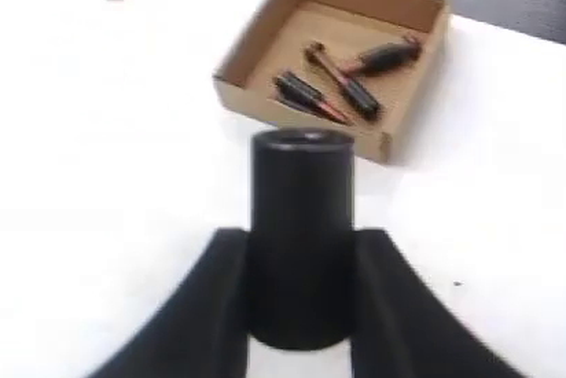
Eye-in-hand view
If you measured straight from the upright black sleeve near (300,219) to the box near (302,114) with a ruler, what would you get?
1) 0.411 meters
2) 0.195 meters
1
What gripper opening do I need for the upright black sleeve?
0.018 meters
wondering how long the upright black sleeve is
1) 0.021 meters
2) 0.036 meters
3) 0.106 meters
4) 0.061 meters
2
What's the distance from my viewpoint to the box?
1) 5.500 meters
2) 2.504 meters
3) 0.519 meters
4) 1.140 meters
3
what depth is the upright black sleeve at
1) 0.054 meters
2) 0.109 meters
2
